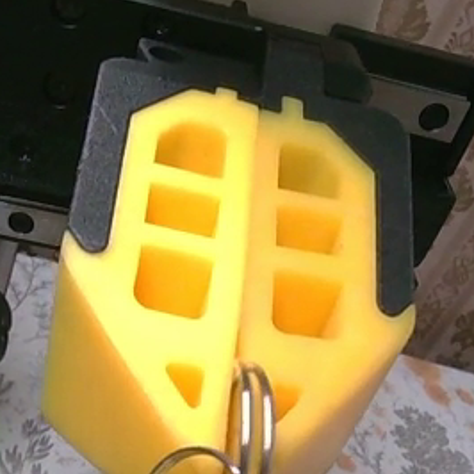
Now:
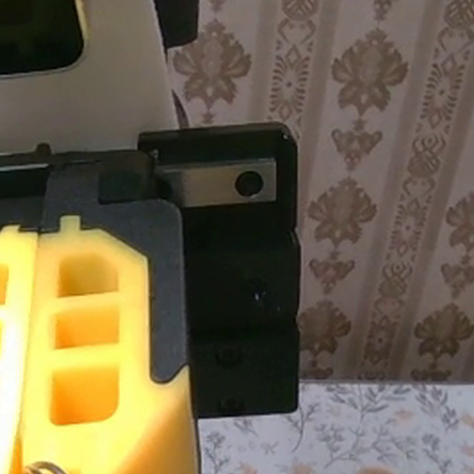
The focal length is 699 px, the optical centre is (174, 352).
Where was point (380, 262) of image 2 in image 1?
hidden
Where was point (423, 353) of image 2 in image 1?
hidden
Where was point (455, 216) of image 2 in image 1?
hidden
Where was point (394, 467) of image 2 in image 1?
hidden
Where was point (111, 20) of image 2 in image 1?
out of view
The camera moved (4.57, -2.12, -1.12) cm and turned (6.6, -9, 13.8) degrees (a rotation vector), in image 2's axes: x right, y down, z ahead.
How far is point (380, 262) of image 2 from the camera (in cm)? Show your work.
In image 1: hidden, so can't triangulate
Estimated depth ≈ 72.7 cm
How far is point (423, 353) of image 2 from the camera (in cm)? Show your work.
In image 1: hidden, so can't triangulate
Estimated depth ≈ 79.5 cm
